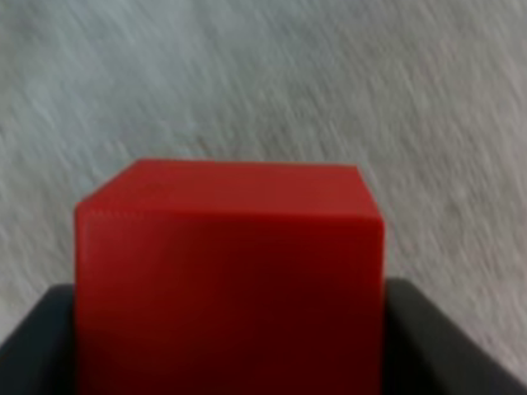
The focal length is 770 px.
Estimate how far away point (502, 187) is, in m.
0.252
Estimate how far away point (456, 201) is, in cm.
25.1
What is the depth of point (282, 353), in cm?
9.8
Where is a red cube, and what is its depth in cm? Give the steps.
Position in the image: (229, 278)
Endpoints: (76, 283), (382, 283)
Apparent span = 382 - 76 = 306 px
Real span: about 3.8 cm
Distance from the camera = focal length * real span / apparent span = 770 * 3.8 / 306 = 9.6 cm
